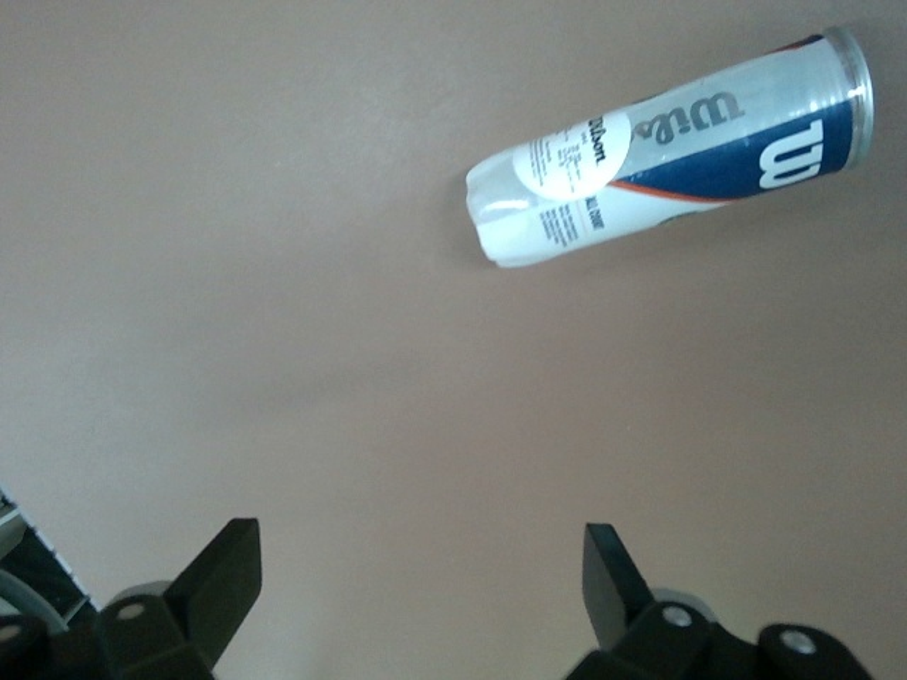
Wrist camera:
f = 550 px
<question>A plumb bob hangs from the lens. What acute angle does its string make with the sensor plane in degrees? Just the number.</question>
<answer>63</answer>
